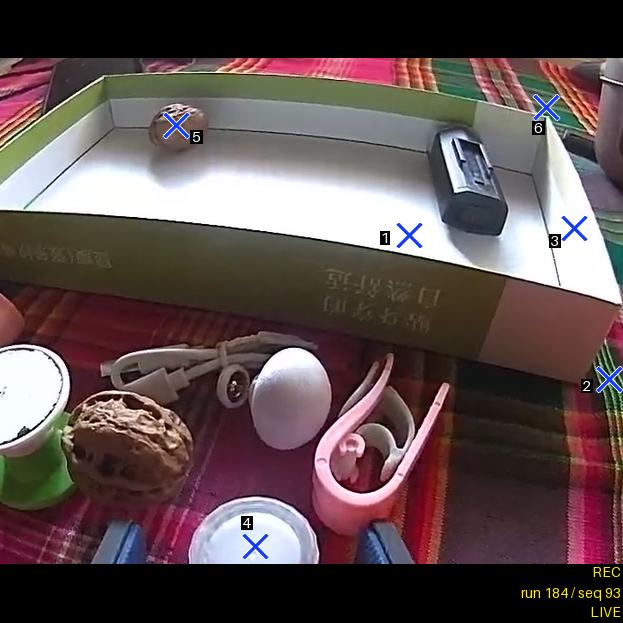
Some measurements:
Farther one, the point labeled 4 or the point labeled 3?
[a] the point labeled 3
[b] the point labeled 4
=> a
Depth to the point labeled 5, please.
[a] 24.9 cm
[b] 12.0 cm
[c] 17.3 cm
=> a
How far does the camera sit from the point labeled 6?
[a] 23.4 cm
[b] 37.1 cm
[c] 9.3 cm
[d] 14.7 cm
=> b
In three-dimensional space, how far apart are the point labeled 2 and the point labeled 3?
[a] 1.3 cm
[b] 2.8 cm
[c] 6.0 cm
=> c
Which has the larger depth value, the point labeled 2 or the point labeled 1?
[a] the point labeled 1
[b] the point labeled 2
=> a
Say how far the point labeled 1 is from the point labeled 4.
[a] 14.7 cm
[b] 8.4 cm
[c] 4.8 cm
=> a
